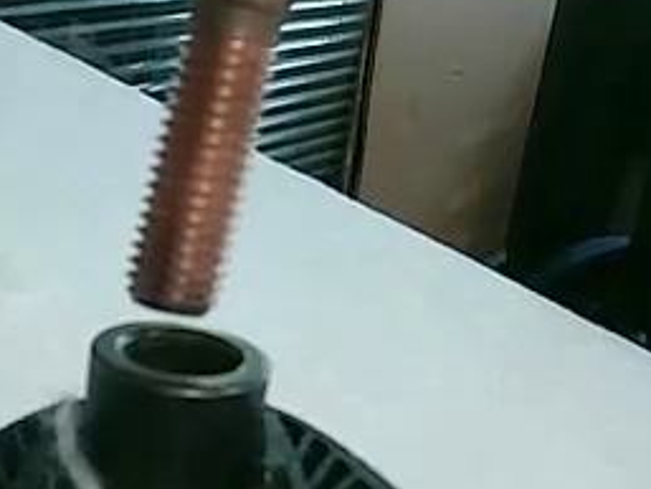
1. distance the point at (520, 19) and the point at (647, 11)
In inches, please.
9.3 in.
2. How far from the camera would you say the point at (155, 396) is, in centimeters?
12.3 cm.
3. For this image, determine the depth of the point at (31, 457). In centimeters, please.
12.5 cm.
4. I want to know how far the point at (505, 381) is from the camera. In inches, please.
18.1 in.
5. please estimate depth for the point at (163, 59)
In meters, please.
1.092 m.
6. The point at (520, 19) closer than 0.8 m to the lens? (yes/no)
No.
